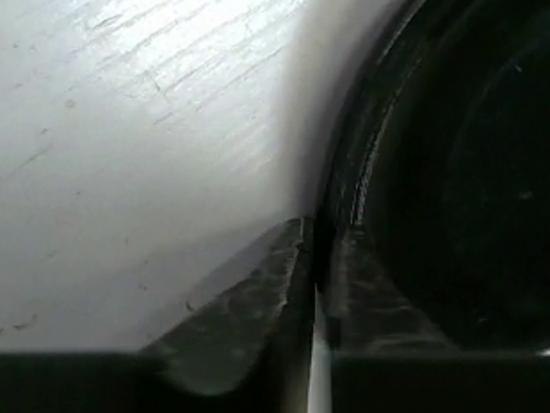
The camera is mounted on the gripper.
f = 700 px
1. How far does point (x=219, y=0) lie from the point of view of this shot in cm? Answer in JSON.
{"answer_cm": 12.9}
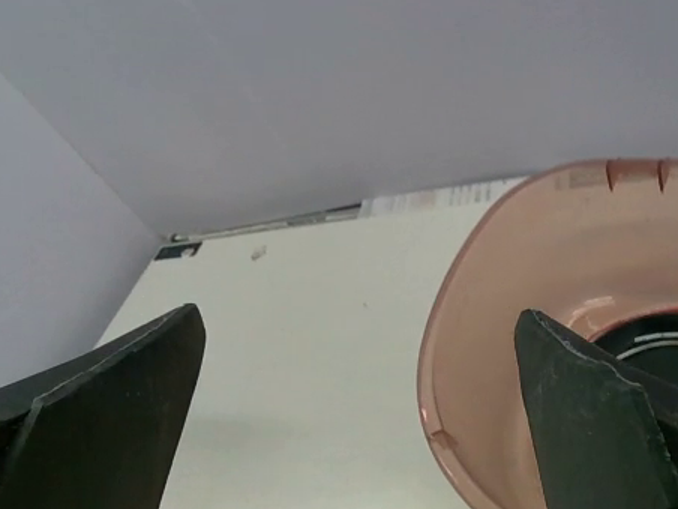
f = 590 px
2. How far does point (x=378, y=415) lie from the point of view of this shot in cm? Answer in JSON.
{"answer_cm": 62.4}
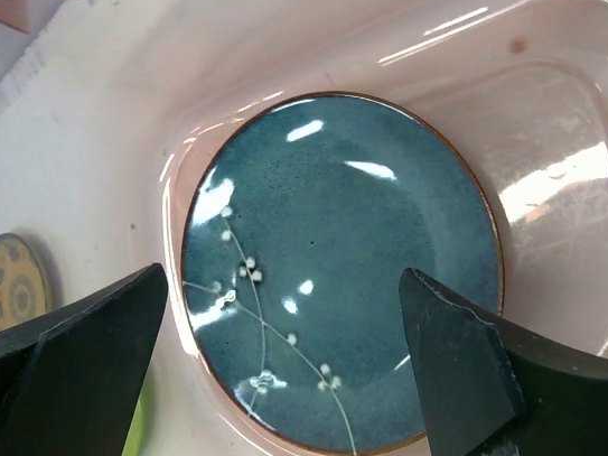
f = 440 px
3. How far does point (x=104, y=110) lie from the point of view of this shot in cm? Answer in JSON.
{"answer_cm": 40.4}
